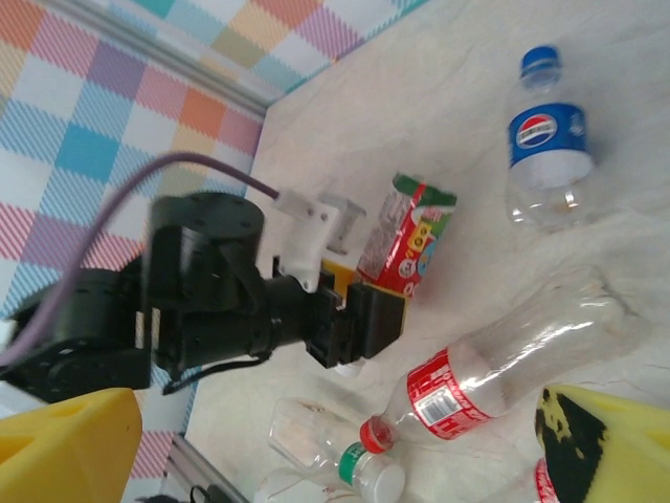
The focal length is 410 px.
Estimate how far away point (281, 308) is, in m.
0.308
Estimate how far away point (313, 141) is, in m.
0.700
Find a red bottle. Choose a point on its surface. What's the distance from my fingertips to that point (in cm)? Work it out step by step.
Where the fingertips would meet: pixel (336, 408), depth ≈ 9.3 cm
Red bottle: pixel (448, 396), depth ≈ 29.8 cm
Forward = object depth - fingertip depth = 29.8 - 9.3 = 20.5 cm
Right of the fingertips ≈ 8.5 cm
Down from the fingertips ≈ 6.9 cm
Total distance = sqrt(forward^2 + right^2 + down^2) = sqrt(20.5^2 + 8.5^2 + 6.9^2) = 23.2 cm
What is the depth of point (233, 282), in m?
0.255
